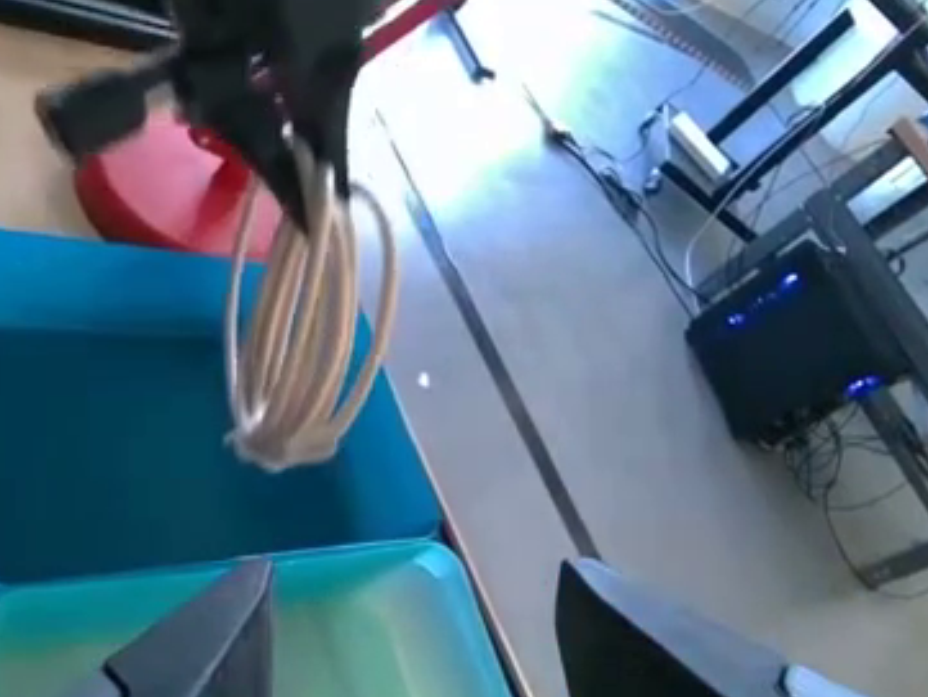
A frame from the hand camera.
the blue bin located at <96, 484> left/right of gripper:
left
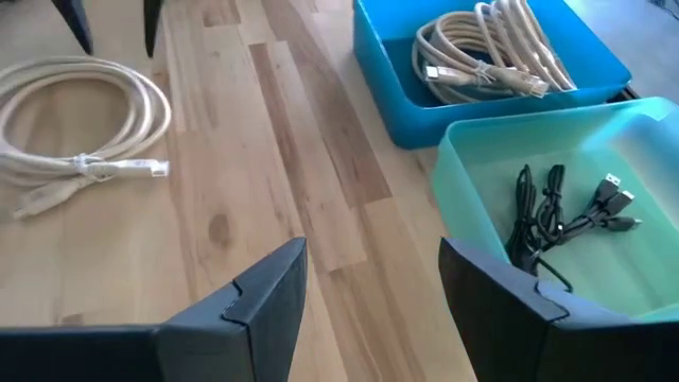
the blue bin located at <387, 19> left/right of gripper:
right
